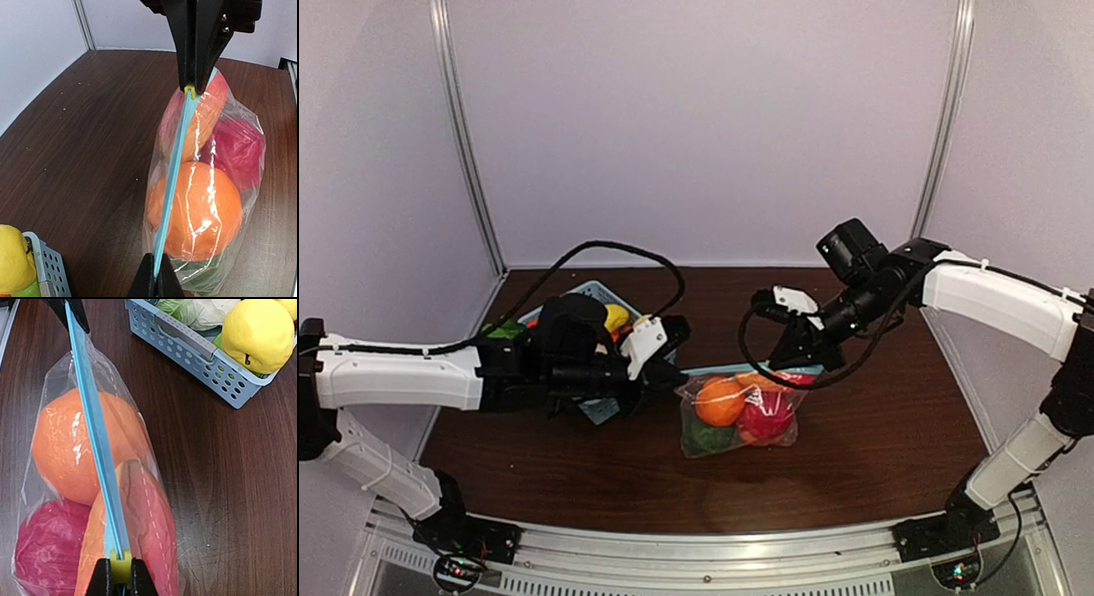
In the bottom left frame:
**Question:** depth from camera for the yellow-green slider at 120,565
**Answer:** 86 mm

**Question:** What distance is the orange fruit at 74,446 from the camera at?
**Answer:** 137 mm

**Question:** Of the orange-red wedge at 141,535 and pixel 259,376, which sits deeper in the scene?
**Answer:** Pixel 259,376

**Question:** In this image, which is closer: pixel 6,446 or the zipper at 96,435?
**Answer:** The zipper at 96,435

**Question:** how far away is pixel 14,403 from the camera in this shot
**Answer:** 315 mm

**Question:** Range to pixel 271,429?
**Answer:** 322 mm

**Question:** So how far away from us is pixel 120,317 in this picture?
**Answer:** 366 mm

